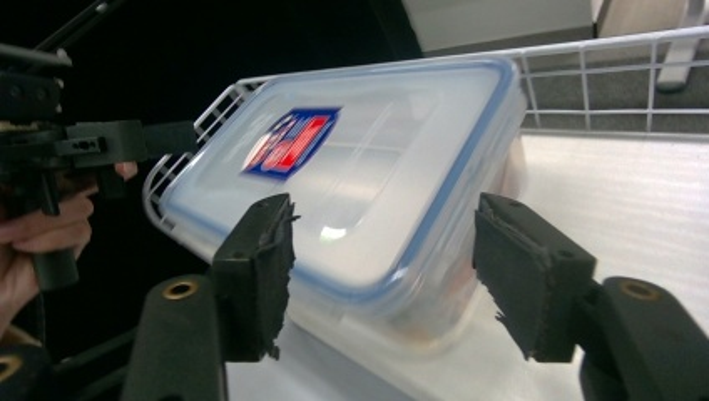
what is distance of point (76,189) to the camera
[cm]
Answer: 25.4 centimeters.
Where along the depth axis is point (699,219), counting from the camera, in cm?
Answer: 31.4 centimeters.
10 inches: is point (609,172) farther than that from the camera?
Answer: Yes.
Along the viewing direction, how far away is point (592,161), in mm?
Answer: 393 millimeters.
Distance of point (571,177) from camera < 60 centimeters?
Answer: Yes.
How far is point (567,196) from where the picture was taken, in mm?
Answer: 384 millimeters.
